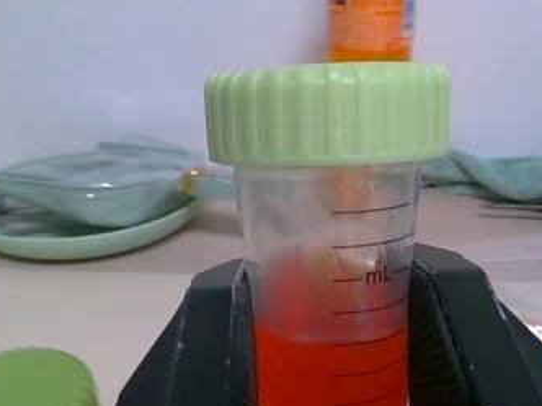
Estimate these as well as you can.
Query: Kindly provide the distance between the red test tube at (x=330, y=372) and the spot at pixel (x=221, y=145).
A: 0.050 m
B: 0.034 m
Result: B
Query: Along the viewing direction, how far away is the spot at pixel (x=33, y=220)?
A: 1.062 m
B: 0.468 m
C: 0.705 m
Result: B
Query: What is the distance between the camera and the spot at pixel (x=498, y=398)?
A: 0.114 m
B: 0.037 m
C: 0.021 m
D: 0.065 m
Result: D
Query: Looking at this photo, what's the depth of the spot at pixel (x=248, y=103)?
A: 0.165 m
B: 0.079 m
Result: B
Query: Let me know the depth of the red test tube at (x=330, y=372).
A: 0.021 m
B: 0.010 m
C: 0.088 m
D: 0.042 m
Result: C
